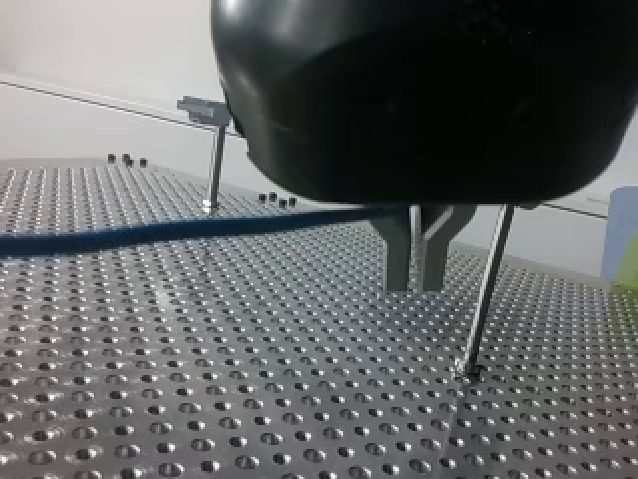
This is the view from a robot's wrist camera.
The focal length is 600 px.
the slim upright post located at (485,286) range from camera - 1.1 feet
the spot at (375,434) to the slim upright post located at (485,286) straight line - 0.4 feet
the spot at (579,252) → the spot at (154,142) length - 3.2 feet
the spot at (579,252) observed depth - 3.6 feet
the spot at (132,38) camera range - 5.7 feet
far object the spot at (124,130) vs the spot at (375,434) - the spot at (124,130)
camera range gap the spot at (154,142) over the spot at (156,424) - 3.9 feet
